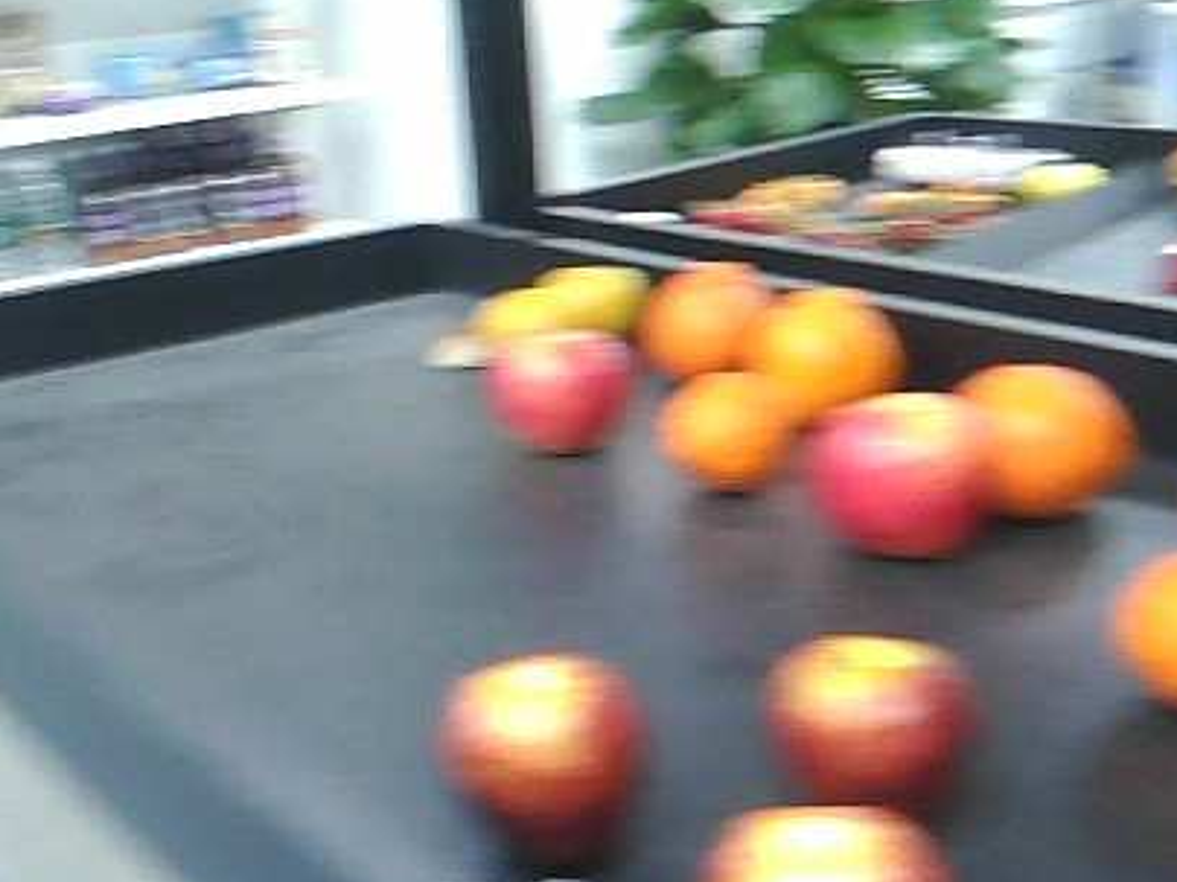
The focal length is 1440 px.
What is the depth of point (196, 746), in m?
0.554
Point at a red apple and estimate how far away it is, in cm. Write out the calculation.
Pixel: (901, 458)
Edge pixels: (808, 475), (986, 475)
Size in pixels = 986 - 808 = 178 px
True size ≈ 9.7 cm
Distance from the camera = focal length * true size / size in pixels = 1440 * 9.7 / 178 = 78.5 cm
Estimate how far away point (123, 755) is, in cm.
61.4
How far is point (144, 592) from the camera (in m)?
0.852
